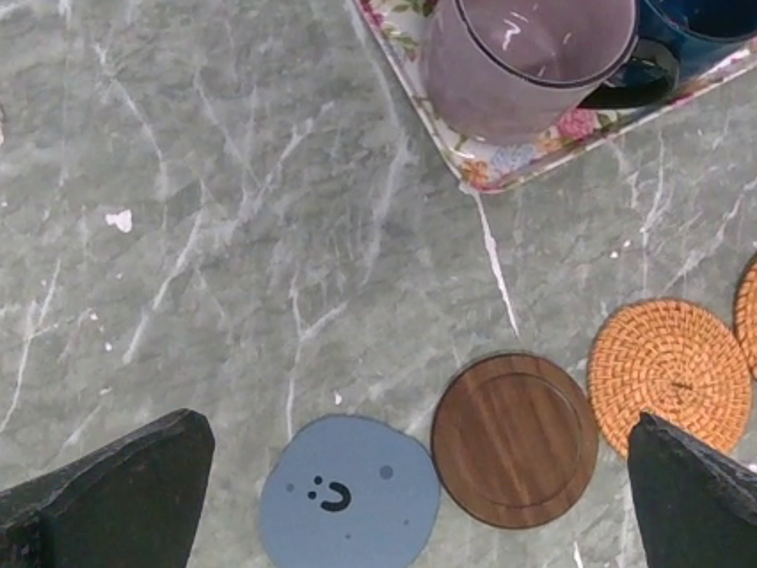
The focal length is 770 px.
Q1. To turn away from the mauve-grey mug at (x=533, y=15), should the wrist camera pan right or left?
A1. left

Q2. To get the mauve-grey mug centred in the shot as soon as possible, should the camera turn left or right?
A2. right

Q3. Scanning this image right to left, as in Arabic, would you reach the ringed dark wooden coaster at (x=512, y=419) after or before the centre?
A3. before

